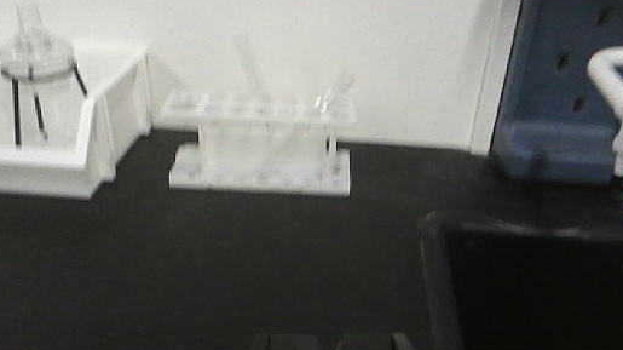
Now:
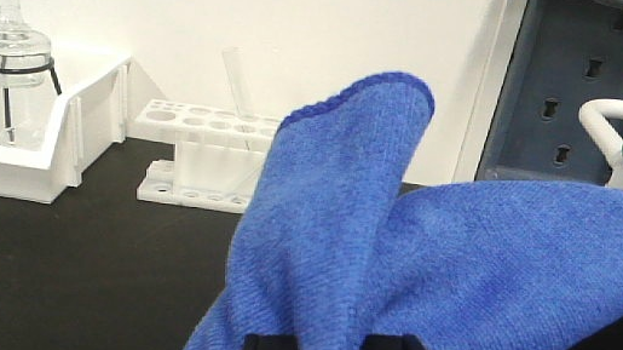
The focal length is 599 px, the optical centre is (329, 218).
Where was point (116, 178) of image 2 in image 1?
[148, 168]
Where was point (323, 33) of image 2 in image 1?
[331, 7]
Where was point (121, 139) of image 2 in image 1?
[148, 132]
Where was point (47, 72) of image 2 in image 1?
[72, 74]
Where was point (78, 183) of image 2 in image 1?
[113, 177]
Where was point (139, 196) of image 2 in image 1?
[171, 184]
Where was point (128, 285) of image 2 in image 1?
[170, 269]
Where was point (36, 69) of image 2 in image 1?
[62, 72]
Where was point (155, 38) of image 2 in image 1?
[169, 29]
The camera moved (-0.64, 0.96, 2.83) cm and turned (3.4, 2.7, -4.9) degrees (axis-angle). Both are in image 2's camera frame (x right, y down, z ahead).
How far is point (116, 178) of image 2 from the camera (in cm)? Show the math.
In image 1: (148, 168)
Lens distortion: small
Corrected for the turn = (148, 168) rotated by (-3.4, -2.7, 4.9) degrees = (121, 186)
Disparity in y = 186 - 178 = 8 px, too small to triangulate
Depth by eye: about 71.5 cm
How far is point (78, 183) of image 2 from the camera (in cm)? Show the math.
In image 1: (113, 177)
Lens distortion: small
Corrected for the turn = (113, 177) rotated by (-3.4, -2.7, 4.9) degrees = (84, 192)
Disparity in y = 192 - 183 = 9 px, too small to triangulate
Depth by eye: about 67.7 cm
